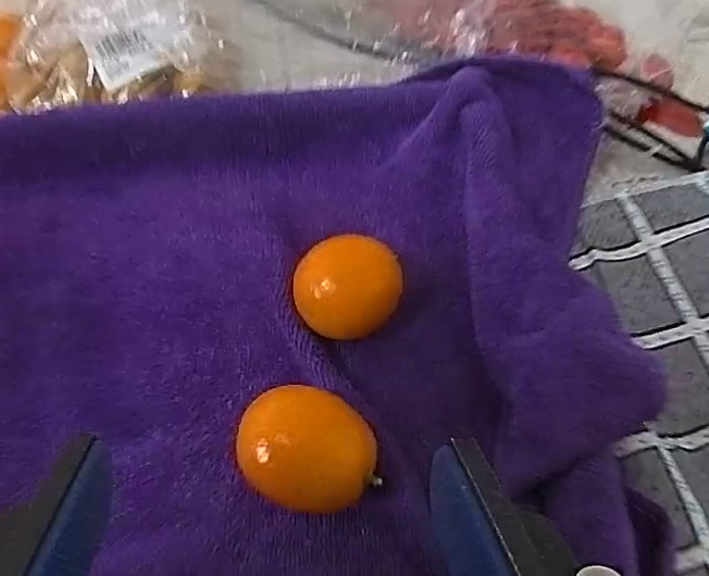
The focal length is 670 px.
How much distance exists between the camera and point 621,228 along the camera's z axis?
248mm

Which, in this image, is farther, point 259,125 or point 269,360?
point 259,125

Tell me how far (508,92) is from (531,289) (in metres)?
0.104

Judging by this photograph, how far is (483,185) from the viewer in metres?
0.218

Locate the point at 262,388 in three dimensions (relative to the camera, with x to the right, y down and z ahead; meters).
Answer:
(-0.027, 0.030, 0.196)

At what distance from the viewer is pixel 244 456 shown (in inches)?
6.53

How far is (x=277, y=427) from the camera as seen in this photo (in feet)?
0.536

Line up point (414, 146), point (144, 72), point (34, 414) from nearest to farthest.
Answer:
1. point (34, 414)
2. point (414, 146)
3. point (144, 72)

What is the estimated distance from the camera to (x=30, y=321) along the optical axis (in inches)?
8.31

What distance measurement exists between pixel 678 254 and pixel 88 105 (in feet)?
0.772

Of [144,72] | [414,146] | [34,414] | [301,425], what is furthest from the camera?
[144,72]

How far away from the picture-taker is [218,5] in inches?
10.38

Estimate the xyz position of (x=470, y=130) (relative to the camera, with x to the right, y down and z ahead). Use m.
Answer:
(0.042, -0.056, 0.235)

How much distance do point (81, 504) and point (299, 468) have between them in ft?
0.246

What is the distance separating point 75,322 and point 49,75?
130 mm

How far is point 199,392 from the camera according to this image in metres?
0.196

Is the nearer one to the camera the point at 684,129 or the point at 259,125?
the point at 259,125

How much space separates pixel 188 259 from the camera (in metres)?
0.230

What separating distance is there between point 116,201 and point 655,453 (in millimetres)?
213

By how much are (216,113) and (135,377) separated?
0.108 m

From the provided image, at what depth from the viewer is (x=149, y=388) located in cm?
19.6

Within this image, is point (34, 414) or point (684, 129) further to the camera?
point (684, 129)

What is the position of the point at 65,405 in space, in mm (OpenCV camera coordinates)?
(-88, 37, 190)
